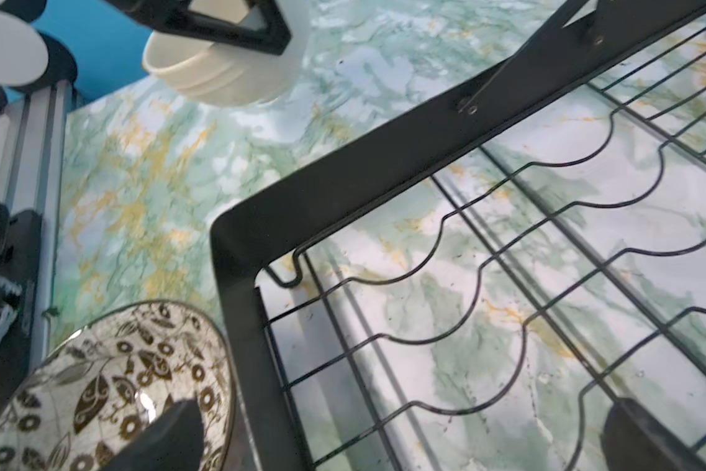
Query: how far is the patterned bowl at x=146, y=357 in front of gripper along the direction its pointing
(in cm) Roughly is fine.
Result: 9
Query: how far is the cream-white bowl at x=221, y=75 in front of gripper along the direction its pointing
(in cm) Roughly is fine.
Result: 19
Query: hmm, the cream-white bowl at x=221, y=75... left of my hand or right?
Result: left
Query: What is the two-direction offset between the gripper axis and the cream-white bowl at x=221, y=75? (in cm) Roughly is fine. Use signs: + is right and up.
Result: [-11, 3]
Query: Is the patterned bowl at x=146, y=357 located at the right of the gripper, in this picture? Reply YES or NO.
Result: NO
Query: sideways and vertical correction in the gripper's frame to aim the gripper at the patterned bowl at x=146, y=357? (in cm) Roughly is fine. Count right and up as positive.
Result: [-13, -9]
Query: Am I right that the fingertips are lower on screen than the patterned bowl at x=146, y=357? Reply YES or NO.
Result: YES
